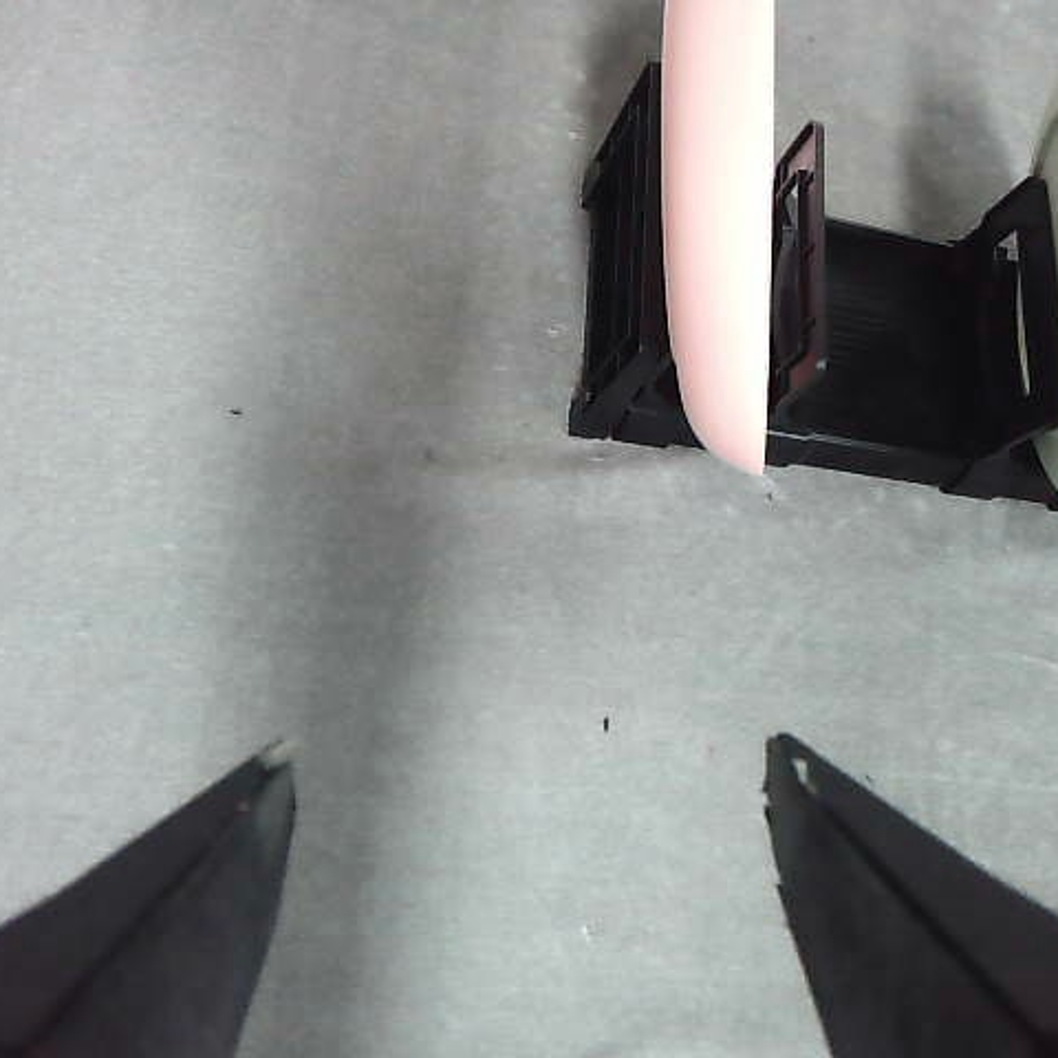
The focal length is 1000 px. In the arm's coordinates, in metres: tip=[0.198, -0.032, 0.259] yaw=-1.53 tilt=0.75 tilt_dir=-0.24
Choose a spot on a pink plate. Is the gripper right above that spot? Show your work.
Pink plate: at (719, 219)
Spot straight below the gripper: (360, 854)
Error right in the image ≈ 0.067 m
Error up in the image ≈ 0.149 m
Image right, in the arm's axes = (cos(yaw), sin(yaw)) = (cos(-1.53), sin(-1.53)) = (0.041, -0.999)
Image up, in the arm's axes = (-sin(yaw), cos(yaw)) = (0.999, 0.041)
Move = error right · image right + error up · image up = 0.067 · (0.041, -0.999) + 0.149 · (0.999, 0.041) = (0.152, -0.061) m
Target = tip + move = (0.198, -0.032) + (0.152, -0.061) = (0.350, -0.093) m
Length of the move = √(0.152² + (-0.061)²) = 0.164 m
Lined up (within 0.02 m)? 0.164 ≥ 0.02, so no
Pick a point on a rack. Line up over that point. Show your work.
Rack: at (891, 333)
Spot straight below the gripper: (360, 854)
Error right in the image ≈ 0.219 m
Error up in the image ≈ 0.223 m
Image right, in the arm's axes = (cos(yaw), sin(yaw)) = (cos(-1.53), sin(-1.53)) = (0.041, -0.999)
Image up, in the arm's axes = (-sin(yaw), cos(yaw)) = (0.999, 0.041)
Move = error right · image right + error up · image up = 0.219 · (0.041, -0.999) + 0.223 · (0.999, 0.041) = (0.232, -0.210) m
Target = tip + move = (0.198, -0.032) + (0.232, -0.210) = (0.430, -0.242) m
Length of the move = √(0.232² + (-0.210)²) = 0.313 m
Lined up to begin with (within 0.02 m)? 0.313 ≥ 0.02, so no
